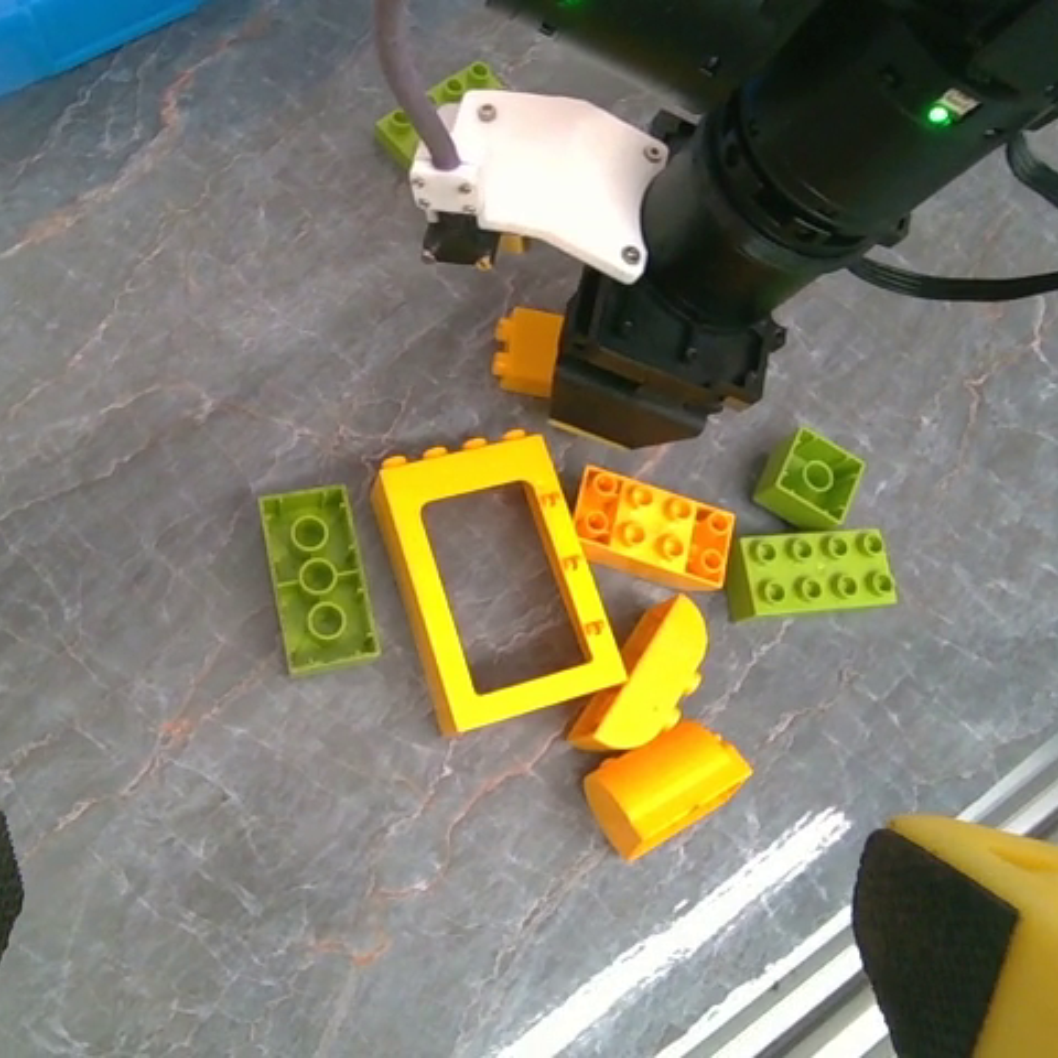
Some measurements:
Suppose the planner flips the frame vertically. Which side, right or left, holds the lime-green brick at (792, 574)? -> right
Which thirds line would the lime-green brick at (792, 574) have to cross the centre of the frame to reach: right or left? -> left
